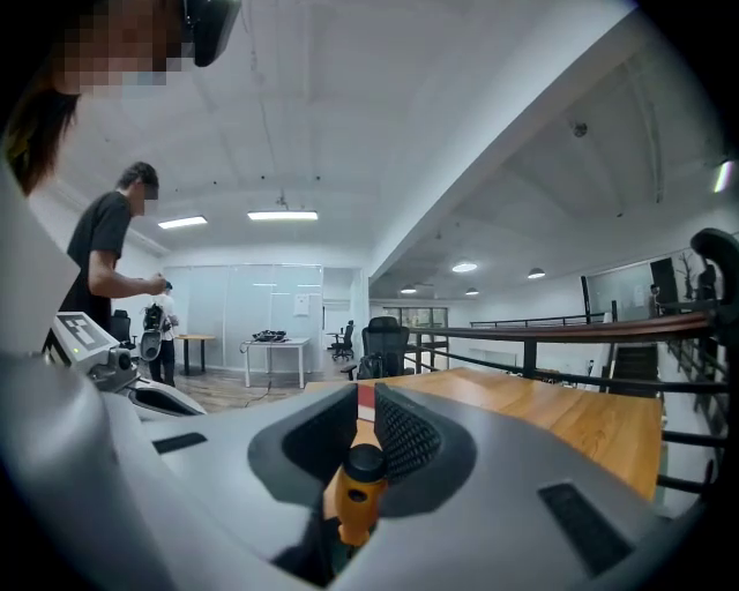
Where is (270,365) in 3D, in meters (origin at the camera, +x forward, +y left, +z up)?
(3.260, 2.035, -1.409)

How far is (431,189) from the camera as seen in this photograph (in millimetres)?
1507

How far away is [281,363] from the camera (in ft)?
10.885

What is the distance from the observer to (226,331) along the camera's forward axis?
317.3 centimetres

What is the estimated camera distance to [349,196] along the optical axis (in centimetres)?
326.4

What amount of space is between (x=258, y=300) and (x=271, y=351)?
3.724ft

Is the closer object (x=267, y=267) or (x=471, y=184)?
(x=471, y=184)

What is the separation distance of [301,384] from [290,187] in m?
3.625

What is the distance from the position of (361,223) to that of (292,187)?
70.02 inches

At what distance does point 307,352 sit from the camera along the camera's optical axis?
138.89 inches

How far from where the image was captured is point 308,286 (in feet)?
12.183

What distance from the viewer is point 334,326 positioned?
5372 millimetres

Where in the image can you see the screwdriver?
(351, 500)

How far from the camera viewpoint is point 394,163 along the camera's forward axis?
232.8 centimetres

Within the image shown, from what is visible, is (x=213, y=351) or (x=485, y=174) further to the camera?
(x=213, y=351)

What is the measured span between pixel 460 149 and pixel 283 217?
8.794 ft

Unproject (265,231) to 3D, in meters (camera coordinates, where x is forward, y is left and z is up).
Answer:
(3.578, 2.394, 1.563)

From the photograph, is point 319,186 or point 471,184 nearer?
point 471,184
